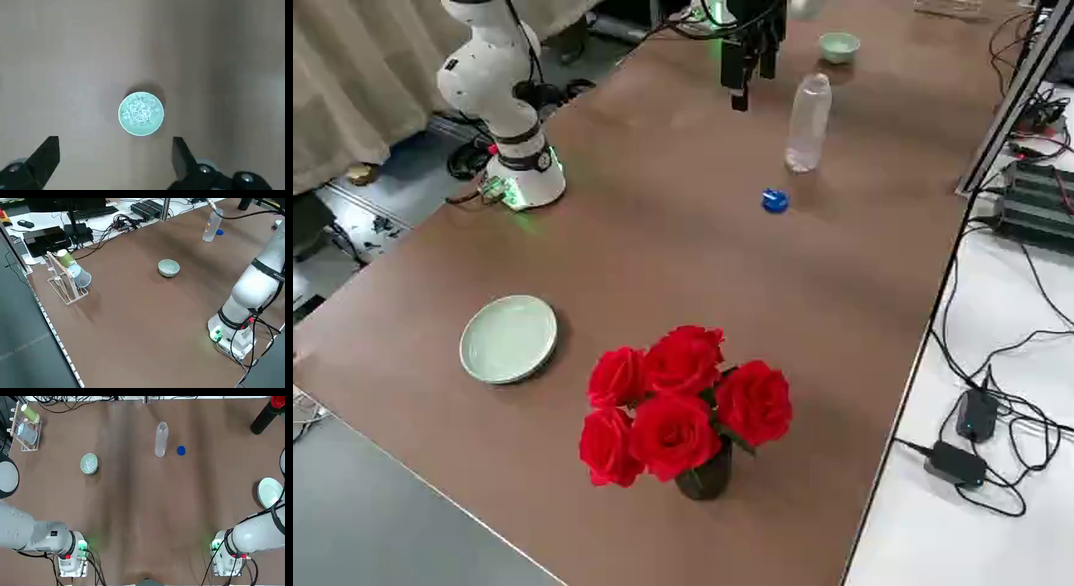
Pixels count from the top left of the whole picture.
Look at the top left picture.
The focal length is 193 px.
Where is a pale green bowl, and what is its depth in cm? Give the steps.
Location: (140, 113)
Edges: (141, 92), (141, 135)
Span in the image = 135 − 92 = 43 px
Physical span ≈ 13.6 cm
Distance = focal length × physical span / span in the image = 193 × 13.6 / 43 = 61.0 cm
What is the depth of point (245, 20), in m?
0.592
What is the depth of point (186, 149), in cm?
11.9
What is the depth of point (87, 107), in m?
0.620
